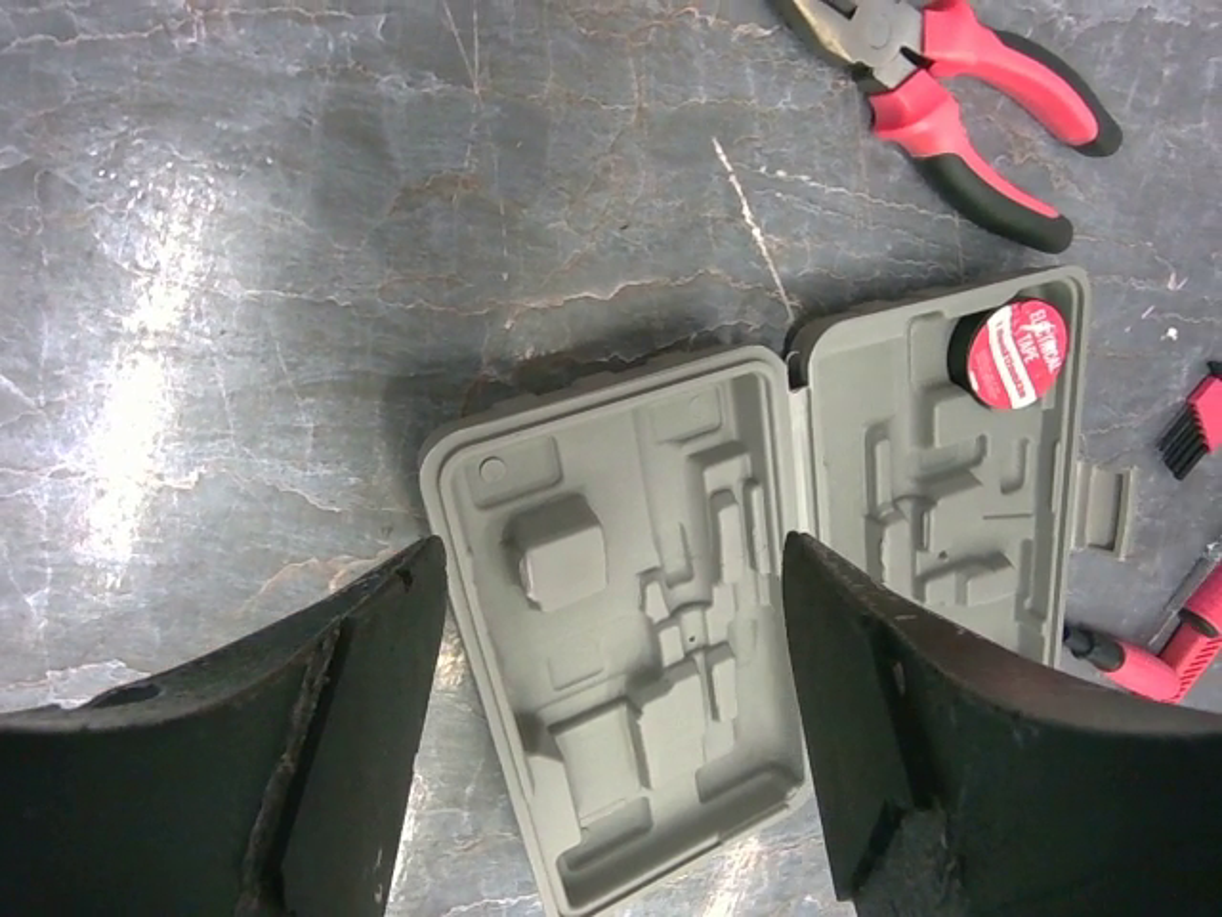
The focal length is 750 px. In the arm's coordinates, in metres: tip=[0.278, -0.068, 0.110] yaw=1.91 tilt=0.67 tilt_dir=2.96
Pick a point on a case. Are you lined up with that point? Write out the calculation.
Case: pixel (613, 514)
Spot straight below the gripper: (499, 438)
Error right in the picture ≈ 0.039 m
Error up in the picture ≈ -0.032 m
Picture right, in the arm's axes = (cos(yaw), sin(yaw)) = (cos(1.91), sin(1.91)) = (-0.333, 0.943)
Picture up, in the arm's axes = (-sin(yaw), cos(yaw)) = (-0.943, -0.333)
Move = error right × picture right + error up × picture up = 0.039 × (-0.333, 0.943) + (-0.032) × (-0.943, -0.333) = (0.017, 0.047) m
Target = tip + move = (0.278, -0.068) + (0.017, 0.047) = (0.295, -0.021) m
Length of the move = √(0.017² + 0.047²) = 0.050 m
Lined up (within 0.02 m)? 0.050 ≥ 0.02, so no
